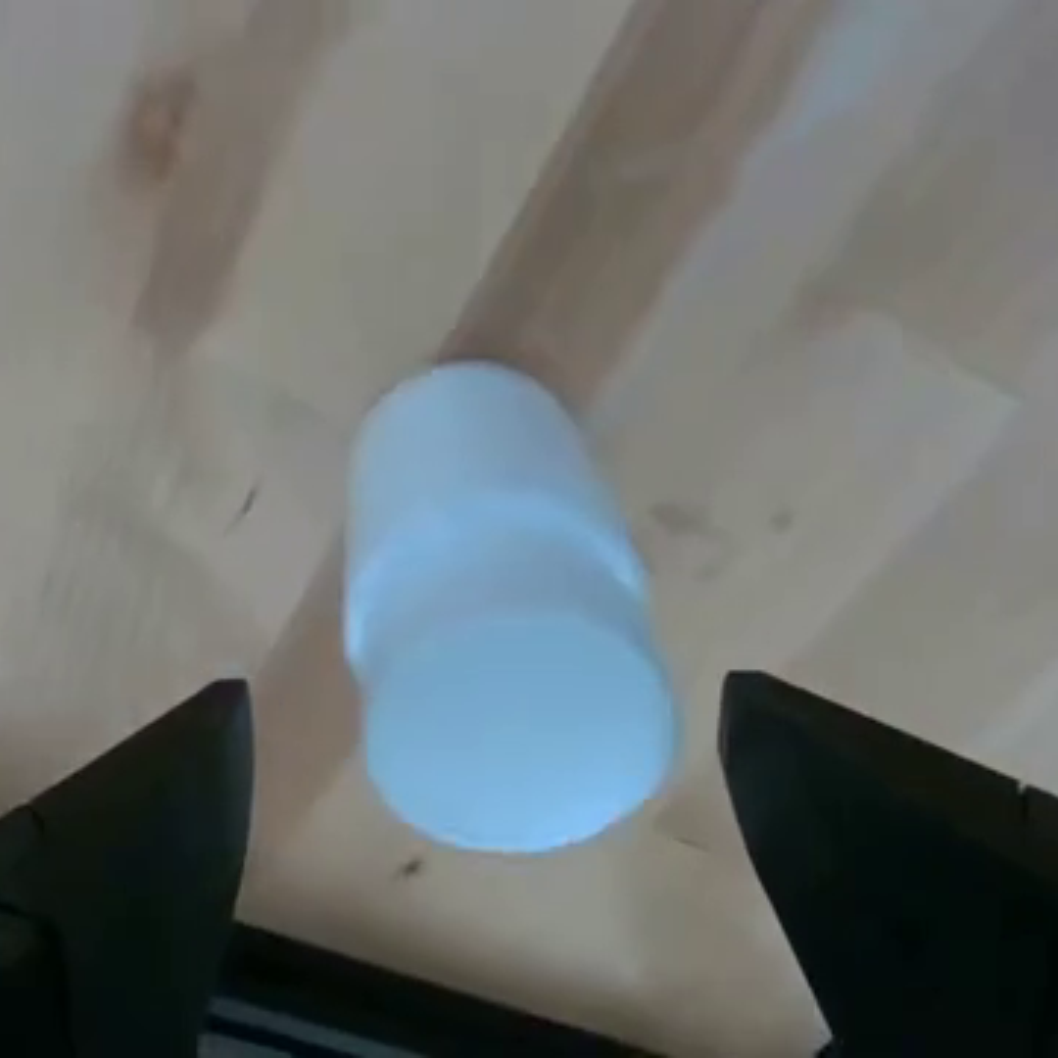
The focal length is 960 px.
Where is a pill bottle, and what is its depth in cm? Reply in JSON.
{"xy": [495, 612], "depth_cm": 10.3}
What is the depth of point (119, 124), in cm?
13.8
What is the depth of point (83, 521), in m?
0.17
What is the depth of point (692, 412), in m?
0.16
